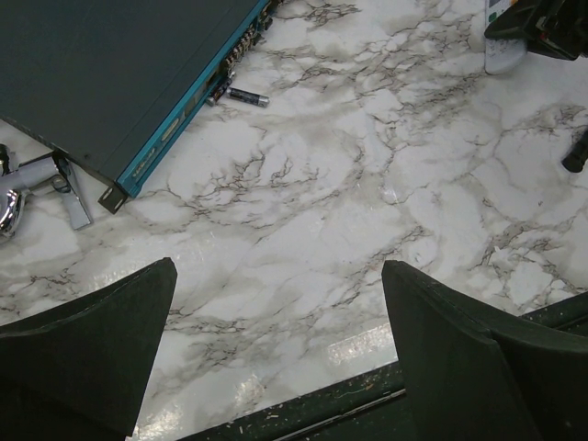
Prompt: Could you tell me how far to the left or right the white remote control is from the fingers?
Response: Looks like 25.1 centimeters right.

Prompt: Would moving the gripper 40 centimeters in its pointing direction leave it still before the white remote control? Return a boolean.
Response: False

